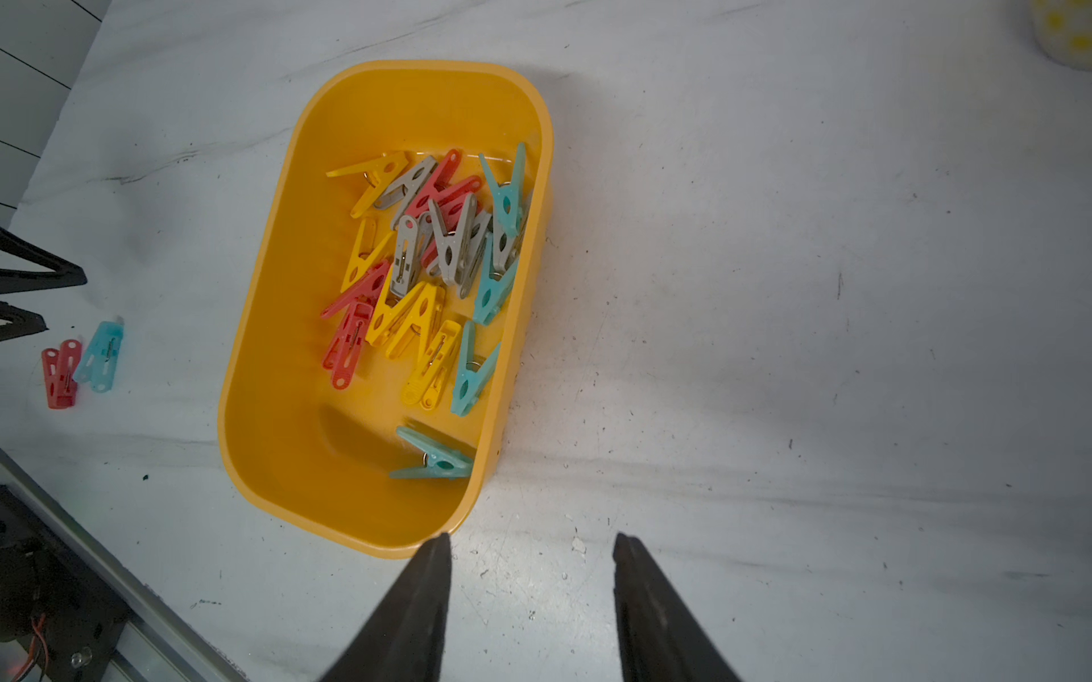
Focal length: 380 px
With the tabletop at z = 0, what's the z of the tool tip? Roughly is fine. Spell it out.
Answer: one hundred forty-one millimetres
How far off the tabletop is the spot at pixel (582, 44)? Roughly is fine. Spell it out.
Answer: zero millimetres
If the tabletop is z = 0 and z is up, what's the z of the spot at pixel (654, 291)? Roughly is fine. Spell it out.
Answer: zero millimetres
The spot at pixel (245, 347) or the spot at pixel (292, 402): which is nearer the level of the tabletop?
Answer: the spot at pixel (292, 402)
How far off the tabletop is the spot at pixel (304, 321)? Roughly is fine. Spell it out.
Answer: twenty-seven millimetres
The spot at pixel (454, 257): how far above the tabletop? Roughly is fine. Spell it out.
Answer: twenty-seven millimetres
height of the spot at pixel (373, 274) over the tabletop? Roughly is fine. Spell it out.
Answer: twenty millimetres
